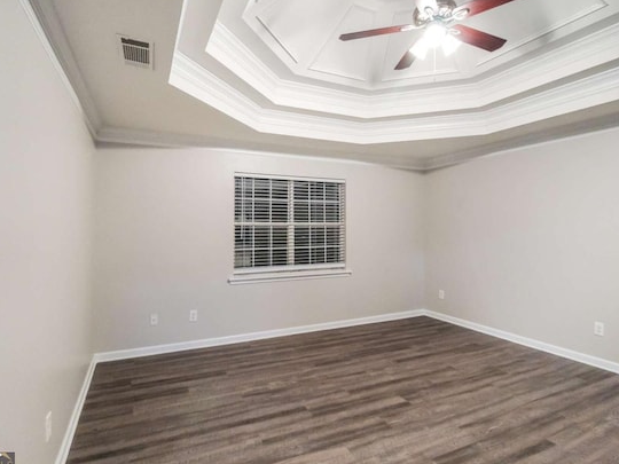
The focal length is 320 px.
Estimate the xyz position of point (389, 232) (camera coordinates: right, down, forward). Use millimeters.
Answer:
(1218, 0, 4953)

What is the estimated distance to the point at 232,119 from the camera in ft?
10.2

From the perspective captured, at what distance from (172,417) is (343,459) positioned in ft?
4.15

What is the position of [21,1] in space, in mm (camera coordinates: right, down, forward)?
(-1149, -919, 1289)

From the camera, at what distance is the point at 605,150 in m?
3.23

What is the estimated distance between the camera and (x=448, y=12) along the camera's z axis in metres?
2.02

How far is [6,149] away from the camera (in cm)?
115

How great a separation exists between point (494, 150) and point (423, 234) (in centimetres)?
160

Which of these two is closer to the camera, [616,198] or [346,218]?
[616,198]

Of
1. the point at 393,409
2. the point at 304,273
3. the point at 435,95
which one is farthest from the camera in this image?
the point at 304,273

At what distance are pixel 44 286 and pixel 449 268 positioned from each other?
15.4 feet

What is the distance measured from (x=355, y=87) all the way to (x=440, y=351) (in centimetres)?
305

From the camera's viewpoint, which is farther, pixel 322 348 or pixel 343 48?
pixel 322 348

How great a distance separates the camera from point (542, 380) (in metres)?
2.94

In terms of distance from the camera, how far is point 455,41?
7.47 ft

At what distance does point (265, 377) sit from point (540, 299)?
3.20 metres

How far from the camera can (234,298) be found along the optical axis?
3907 millimetres

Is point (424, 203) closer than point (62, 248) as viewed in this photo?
No

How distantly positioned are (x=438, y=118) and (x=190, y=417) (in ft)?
12.5

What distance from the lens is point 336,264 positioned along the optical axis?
4.60 m

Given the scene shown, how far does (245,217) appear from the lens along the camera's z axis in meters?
4.06

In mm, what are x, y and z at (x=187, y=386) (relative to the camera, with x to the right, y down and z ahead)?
(-1056, 1341, 2805)

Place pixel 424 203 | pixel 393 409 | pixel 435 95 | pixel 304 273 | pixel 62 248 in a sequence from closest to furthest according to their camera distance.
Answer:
pixel 62 248
pixel 393 409
pixel 435 95
pixel 304 273
pixel 424 203
